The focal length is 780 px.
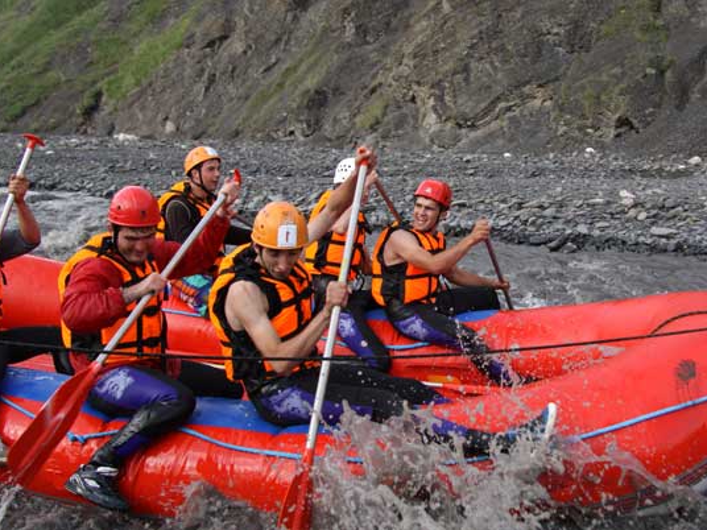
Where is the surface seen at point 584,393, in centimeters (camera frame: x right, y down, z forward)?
(120, 67, 402)

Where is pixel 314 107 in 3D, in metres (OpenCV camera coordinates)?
(-1.13, -4.57, 22.62)

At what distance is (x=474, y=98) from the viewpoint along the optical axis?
60.8 feet

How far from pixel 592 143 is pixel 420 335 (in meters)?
12.2

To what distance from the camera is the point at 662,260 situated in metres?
9.07

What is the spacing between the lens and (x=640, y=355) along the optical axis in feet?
14.1

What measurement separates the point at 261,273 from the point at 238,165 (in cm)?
1374

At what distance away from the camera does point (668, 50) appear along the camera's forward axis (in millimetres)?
16730

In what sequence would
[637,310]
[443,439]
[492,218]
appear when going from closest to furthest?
[443,439], [637,310], [492,218]

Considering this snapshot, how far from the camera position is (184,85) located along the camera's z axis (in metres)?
30.5

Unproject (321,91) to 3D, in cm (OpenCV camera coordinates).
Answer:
(-93, -503, 2261)

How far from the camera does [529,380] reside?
543 centimetres

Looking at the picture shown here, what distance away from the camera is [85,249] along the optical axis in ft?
14.2

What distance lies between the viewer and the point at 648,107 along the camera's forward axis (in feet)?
53.2

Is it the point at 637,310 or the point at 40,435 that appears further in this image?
the point at 637,310

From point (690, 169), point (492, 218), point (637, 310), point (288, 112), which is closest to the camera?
point (637, 310)

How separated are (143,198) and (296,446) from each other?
1.57m

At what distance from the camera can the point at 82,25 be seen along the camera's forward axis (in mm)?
42287

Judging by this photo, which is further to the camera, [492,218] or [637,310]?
[492,218]

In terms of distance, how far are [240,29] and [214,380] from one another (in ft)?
85.4

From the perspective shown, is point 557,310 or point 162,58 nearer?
point 557,310

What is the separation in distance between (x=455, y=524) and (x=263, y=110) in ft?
72.3

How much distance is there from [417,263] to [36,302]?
3.24 m
